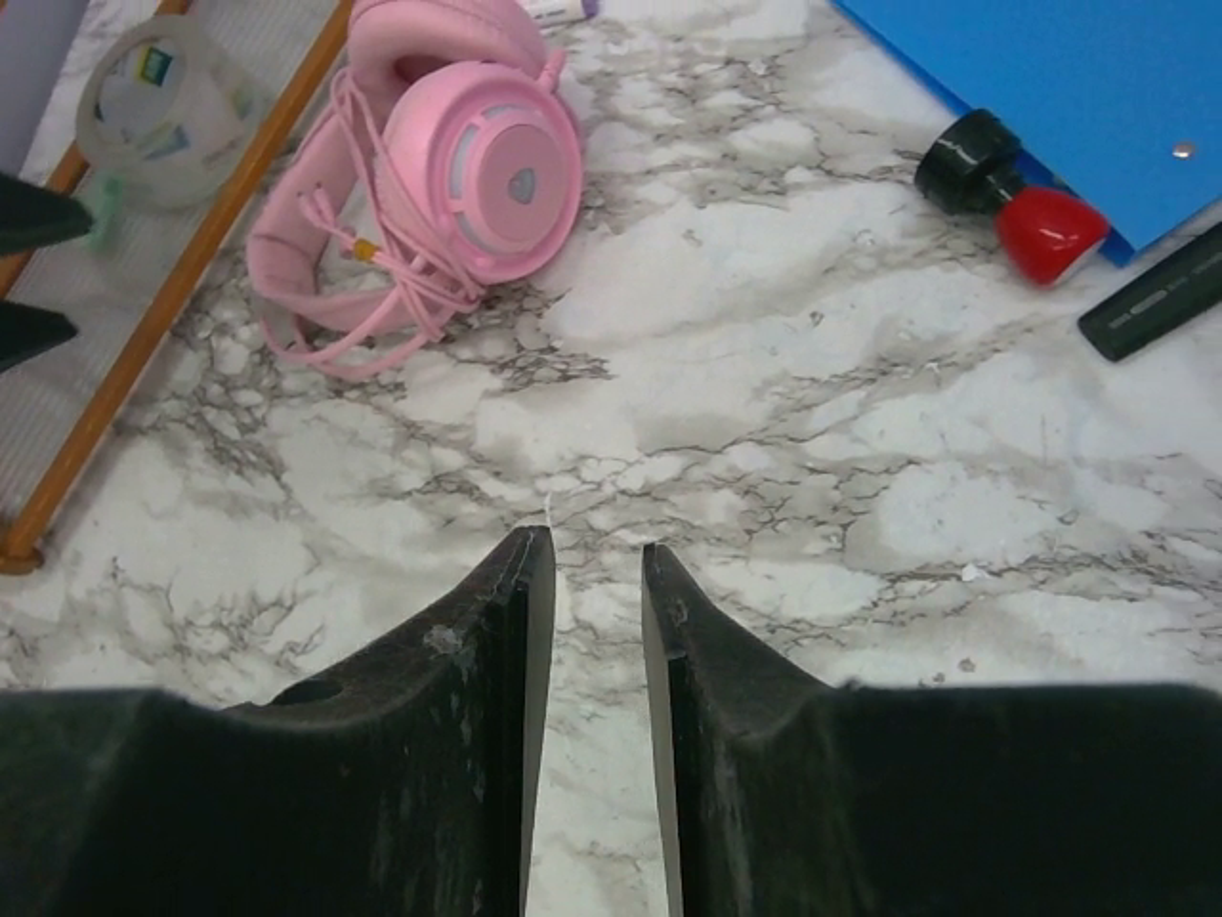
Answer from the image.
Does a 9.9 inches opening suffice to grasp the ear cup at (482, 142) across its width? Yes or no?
Yes.
